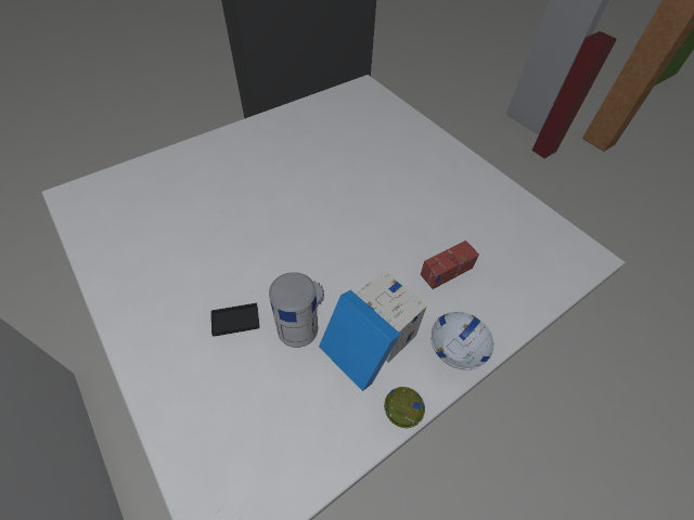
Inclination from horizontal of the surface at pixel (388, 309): 0°
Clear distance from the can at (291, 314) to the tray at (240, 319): 29mm
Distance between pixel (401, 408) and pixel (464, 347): 147mm
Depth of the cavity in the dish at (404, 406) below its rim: 9mm
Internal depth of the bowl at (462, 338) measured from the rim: 30mm
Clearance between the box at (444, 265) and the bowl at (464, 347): 65mm
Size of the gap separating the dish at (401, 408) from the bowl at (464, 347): 61mm
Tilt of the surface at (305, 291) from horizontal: 0°
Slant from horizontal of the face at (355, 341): 66°
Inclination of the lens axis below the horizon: 53°
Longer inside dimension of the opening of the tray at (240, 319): 72mm
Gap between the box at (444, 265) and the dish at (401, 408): 191mm
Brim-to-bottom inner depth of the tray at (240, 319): 10mm
